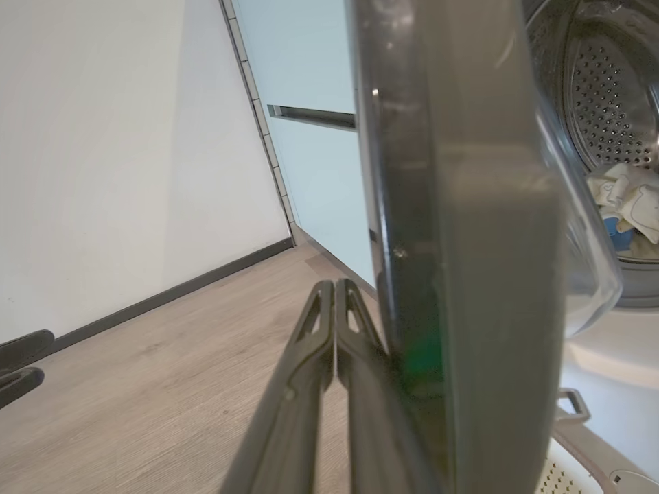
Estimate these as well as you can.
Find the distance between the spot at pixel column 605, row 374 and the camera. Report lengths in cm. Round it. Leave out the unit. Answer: 33
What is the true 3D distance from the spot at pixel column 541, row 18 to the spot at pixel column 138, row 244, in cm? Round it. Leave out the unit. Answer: 111
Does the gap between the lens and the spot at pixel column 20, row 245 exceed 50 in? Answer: Nope
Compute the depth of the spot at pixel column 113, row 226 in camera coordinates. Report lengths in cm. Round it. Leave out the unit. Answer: 99
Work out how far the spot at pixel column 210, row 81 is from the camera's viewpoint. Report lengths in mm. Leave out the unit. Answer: 928
